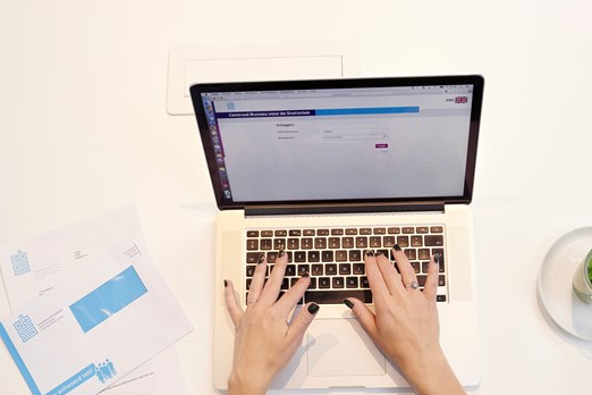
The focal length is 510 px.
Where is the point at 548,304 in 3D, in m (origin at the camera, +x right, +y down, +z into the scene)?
(0.39, 0.16, 0.77)

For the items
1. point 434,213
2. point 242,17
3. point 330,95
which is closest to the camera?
point 330,95

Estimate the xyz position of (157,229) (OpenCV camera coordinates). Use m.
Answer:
(-0.23, 0.05, 0.89)

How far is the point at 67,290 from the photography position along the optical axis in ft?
2.88

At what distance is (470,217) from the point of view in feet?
2.65

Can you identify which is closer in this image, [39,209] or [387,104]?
[387,104]

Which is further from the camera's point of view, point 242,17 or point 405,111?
point 242,17

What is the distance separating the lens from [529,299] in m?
0.79

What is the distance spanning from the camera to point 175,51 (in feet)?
3.16

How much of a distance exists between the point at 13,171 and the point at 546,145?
94 centimetres

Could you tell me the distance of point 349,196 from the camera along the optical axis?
0.81 m

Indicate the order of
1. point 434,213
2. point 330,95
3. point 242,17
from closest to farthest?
point 330,95, point 434,213, point 242,17

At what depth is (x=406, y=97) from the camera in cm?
66

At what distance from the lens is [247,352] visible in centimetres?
77

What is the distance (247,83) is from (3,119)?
578 mm

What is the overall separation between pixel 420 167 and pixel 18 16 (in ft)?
2.72

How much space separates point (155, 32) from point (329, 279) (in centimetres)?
57

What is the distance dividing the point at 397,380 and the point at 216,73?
611mm

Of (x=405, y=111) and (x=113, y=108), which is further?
(x=113, y=108)

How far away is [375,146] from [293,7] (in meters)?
0.38

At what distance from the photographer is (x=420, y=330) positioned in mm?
747

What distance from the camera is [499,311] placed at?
789 millimetres

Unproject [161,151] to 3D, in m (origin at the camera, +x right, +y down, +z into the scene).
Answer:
(-0.24, -0.08, 0.92)
